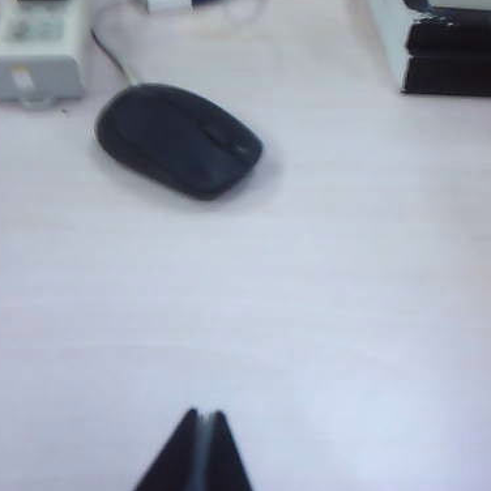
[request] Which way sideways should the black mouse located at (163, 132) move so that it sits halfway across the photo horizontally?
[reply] Right.
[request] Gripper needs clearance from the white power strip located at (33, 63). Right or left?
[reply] Right.
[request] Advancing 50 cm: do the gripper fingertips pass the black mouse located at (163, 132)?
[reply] Yes.
